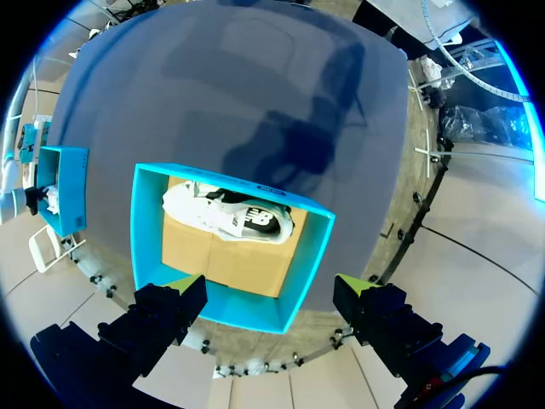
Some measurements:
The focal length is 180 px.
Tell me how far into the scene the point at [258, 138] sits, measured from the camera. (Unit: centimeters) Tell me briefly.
Along the camera's viewing axis, the point at [258, 138] is 39.2 centimeters out.
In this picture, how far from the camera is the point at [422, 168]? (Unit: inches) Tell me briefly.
The z-distance from the camera to the point at [422, 168] is 47.0 inches.
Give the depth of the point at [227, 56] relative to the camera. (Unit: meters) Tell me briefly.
From the viewpoint of this photo, the point at [227, 56] is 0.338 meters away.
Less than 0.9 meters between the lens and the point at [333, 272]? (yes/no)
Yes.
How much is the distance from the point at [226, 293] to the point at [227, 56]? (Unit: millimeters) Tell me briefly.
Between the point at [226, 293] and the point at [227, 56], the distance is 634 millimeters.
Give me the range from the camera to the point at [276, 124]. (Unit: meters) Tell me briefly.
The camera sees the point at [276, 124] at a depth of 0.386 meters.
